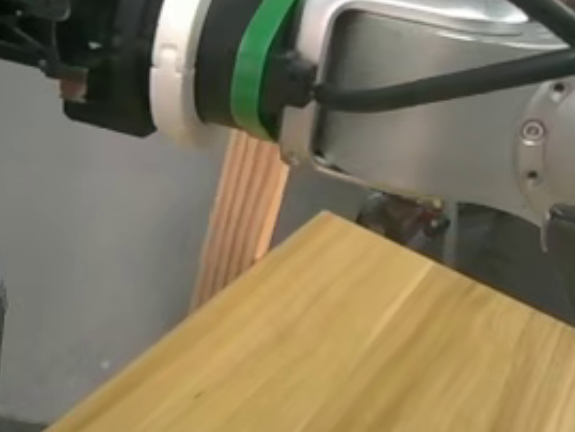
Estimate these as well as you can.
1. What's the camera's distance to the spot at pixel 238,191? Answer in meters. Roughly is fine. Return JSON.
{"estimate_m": 0.58}
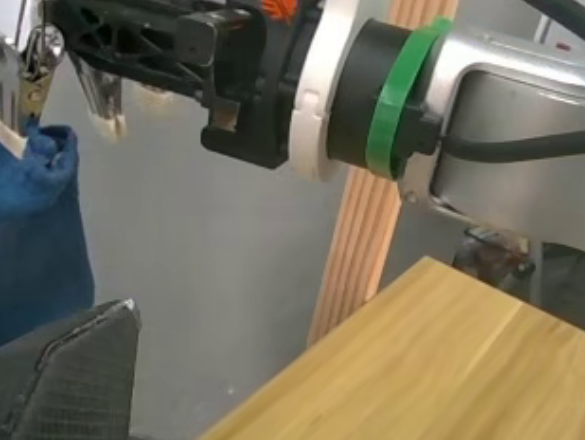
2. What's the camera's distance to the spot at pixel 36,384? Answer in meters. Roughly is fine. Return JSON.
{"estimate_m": 0.08}
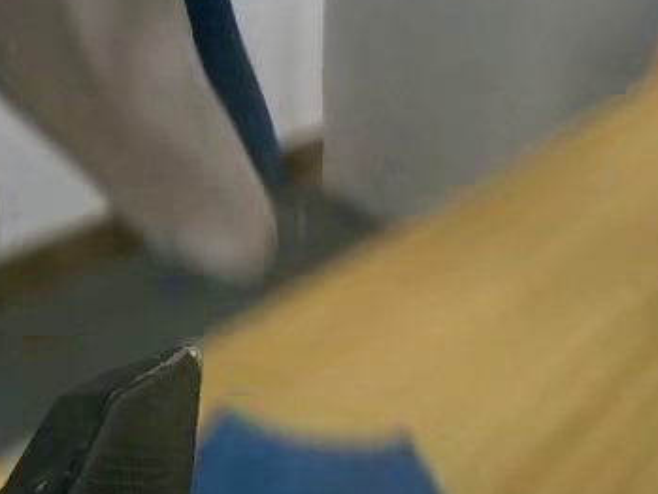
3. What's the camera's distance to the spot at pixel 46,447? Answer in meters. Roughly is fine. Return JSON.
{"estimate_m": 0.07}
